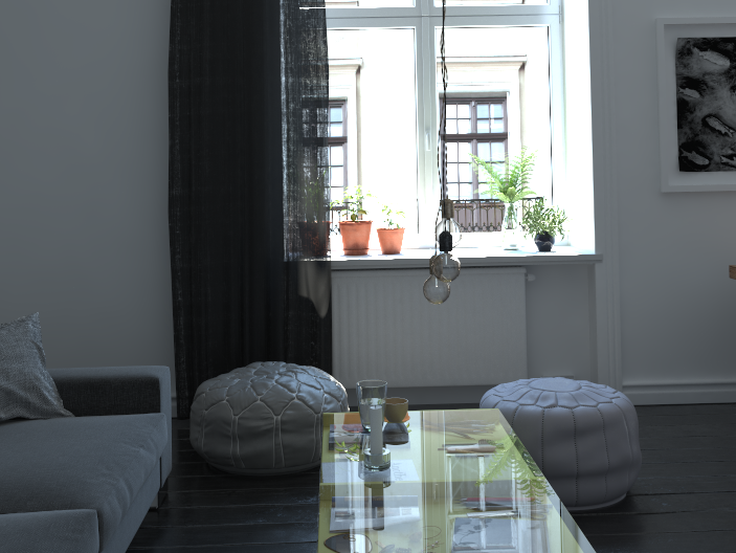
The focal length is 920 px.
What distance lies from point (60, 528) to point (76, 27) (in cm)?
294

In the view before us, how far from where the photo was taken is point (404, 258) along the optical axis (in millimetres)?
4690

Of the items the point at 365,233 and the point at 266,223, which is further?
the point at 365,233

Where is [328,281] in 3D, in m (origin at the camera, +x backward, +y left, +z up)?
(-4.56, 0.19, -0.02)

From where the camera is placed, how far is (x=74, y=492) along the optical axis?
258cm

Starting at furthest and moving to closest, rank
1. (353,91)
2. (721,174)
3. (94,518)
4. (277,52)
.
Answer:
(353,91)
(721,174)
(277,52)
(94,518)

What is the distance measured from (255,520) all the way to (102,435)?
668 mm

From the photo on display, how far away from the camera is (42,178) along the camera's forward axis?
460 centimetres

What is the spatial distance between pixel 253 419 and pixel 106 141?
5.64 ft

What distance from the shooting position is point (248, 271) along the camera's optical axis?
454cm

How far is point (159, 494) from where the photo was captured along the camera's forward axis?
11.6 ft

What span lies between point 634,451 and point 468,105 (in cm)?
231

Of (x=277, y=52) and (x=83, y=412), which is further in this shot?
(x=277, y=52)

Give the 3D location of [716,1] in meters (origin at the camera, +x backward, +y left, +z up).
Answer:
(-4.61, -1.80, 1.41)

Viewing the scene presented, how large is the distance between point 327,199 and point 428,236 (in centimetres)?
85

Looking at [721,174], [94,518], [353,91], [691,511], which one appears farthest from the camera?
[353,91]

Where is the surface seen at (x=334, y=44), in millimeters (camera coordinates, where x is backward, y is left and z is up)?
(-5048, 187, 1295)

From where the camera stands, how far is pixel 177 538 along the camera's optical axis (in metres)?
3.25

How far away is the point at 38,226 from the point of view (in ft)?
15.2

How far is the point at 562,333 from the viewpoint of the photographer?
4900mm

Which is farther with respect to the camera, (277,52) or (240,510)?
(277,52)

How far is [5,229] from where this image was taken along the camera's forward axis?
4623 mm

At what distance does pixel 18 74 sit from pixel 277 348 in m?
1.89
